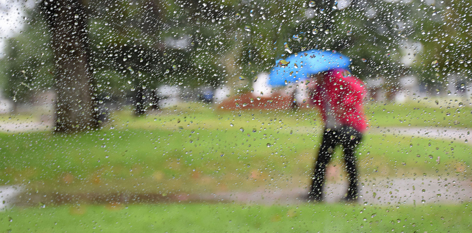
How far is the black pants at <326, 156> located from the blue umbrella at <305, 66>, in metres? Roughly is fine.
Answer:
Straight line: 1.13 metres.
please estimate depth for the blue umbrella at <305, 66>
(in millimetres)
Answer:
That's 3873 millimetres.
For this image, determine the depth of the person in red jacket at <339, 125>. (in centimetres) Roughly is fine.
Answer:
About 400 centimetres from the camera.
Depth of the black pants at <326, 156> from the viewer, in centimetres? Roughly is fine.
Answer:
Close to 401 centimetres.
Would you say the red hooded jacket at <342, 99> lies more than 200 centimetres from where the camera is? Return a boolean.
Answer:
true
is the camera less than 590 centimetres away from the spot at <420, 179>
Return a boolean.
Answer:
true
